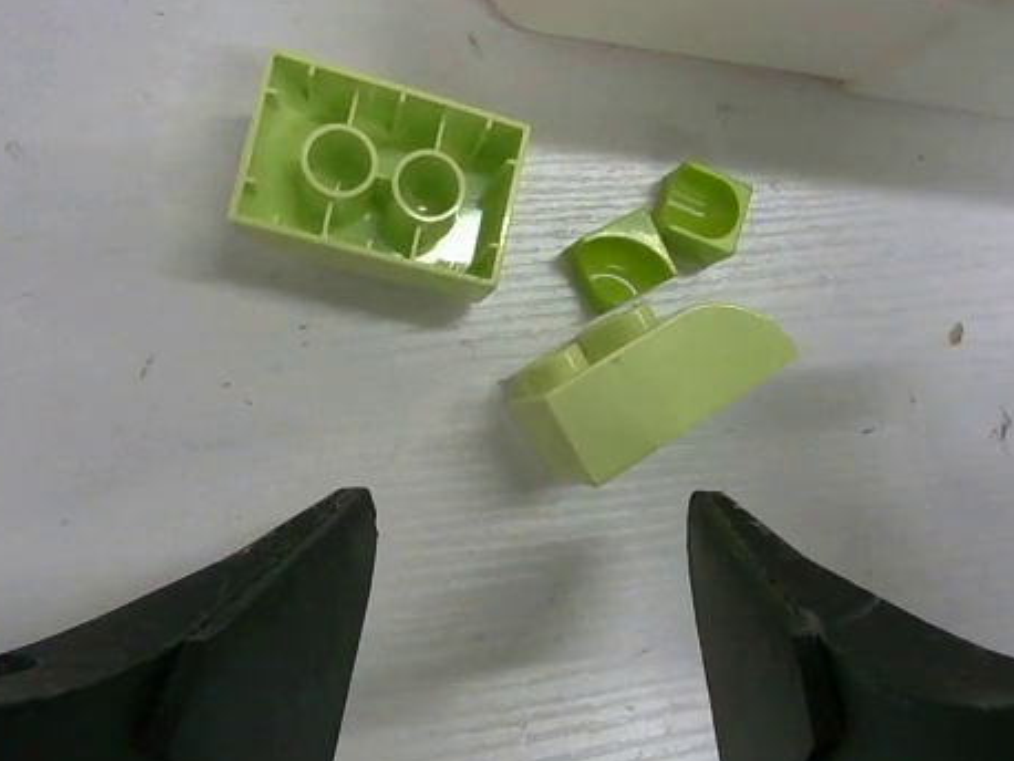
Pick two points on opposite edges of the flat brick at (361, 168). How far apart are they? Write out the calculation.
Physical size ~ 4.7 cm
Edge pixels: (248, 134), (510, 215)
Size in pixels = sqrt((510 - 248)**2 + (215 - 134)**2) = 274 px
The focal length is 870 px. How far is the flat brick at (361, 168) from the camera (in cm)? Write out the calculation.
Depth = focal length * physical size / size in pixels = 870 * 4.7 / 274 = 14.9 cm
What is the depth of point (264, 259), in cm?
16.8
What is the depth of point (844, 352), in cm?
20.2
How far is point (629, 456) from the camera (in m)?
0.154
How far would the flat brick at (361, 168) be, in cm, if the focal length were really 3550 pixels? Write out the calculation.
Depth = focal length * physical size / size in pixels = 3550 * 4.7 / 274 = 60.9 cm
